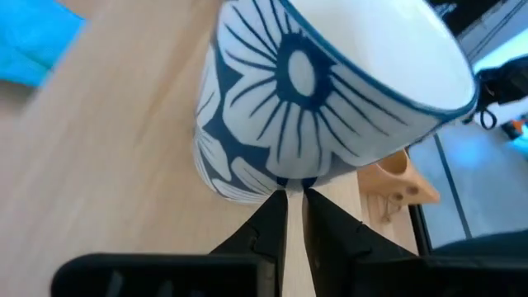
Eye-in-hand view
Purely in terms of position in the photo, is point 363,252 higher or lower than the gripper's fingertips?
In the photo, point 363,252 appears lower than the gripper's fingertips.
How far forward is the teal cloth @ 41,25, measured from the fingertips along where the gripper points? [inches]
Around 7.2in forward.
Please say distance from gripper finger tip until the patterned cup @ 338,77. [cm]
6.0cm in a straight line.
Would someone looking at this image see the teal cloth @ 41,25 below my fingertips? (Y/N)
N.
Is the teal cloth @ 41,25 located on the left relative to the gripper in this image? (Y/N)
Y
